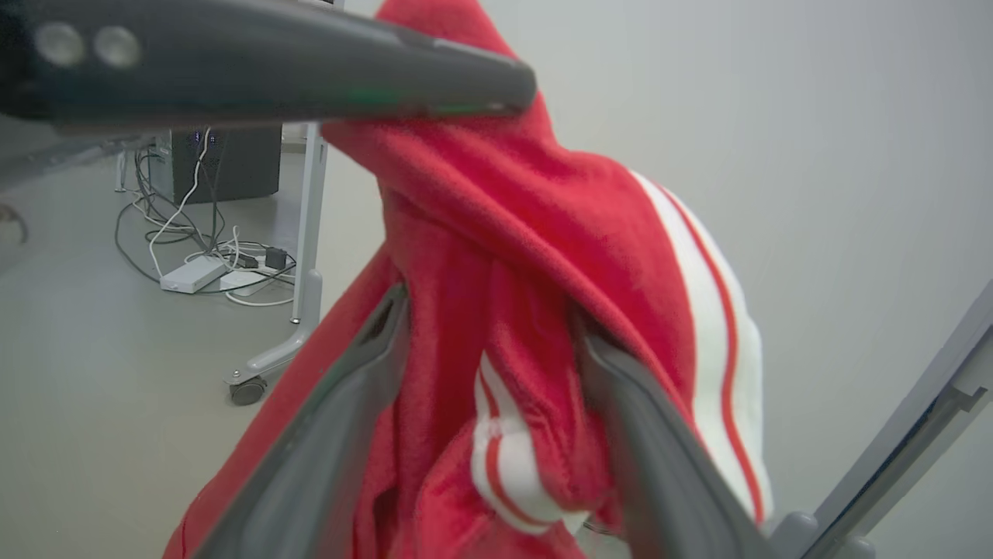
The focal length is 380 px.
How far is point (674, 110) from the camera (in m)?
0.484
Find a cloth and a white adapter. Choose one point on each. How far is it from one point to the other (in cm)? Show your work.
Cloth: pixel (532, 231), depth ~ 8.6 cm
White adapter: pixel (202, 270), depth ~ 113.6 cm
Gap across the image ~ 89.7 cm
Depth gap = 113.6 - 8.6 = 105.0 cm
Distance = sqrt(gap across the image**2 + depth gap**2) = sqrt(89.7**2 + 105.0**2) = 138.1 cm
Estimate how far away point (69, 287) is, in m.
0.939
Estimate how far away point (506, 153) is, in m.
0.085
